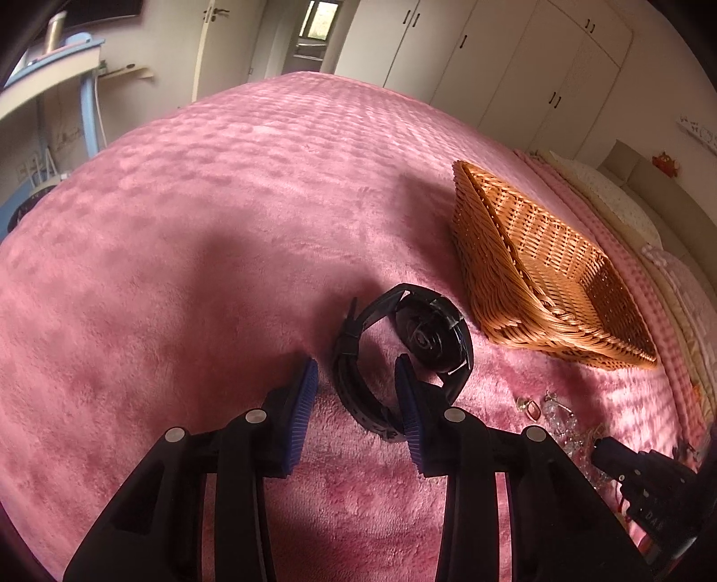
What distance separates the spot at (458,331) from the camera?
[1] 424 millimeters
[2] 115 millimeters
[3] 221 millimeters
2

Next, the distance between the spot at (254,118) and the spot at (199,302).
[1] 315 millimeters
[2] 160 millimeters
1

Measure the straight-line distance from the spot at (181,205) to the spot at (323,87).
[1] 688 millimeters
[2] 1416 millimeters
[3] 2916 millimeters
1

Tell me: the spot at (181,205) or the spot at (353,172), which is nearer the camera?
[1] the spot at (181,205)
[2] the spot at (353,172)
1

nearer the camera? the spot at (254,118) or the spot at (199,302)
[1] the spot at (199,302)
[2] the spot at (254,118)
1

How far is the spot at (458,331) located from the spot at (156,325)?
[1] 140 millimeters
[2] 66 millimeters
1

